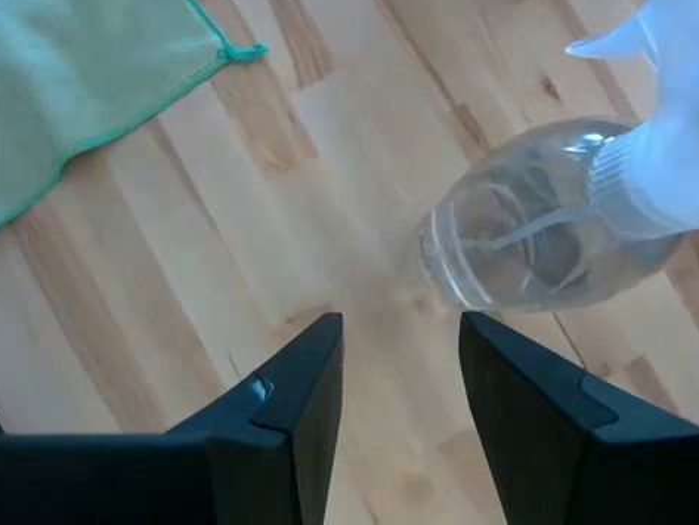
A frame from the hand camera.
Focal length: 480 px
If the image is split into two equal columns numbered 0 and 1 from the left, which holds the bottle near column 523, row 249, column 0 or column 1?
column 1

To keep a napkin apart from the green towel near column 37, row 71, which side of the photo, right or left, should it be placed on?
right

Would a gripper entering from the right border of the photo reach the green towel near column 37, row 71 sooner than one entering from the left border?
no

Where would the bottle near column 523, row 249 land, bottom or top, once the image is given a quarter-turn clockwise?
bottom

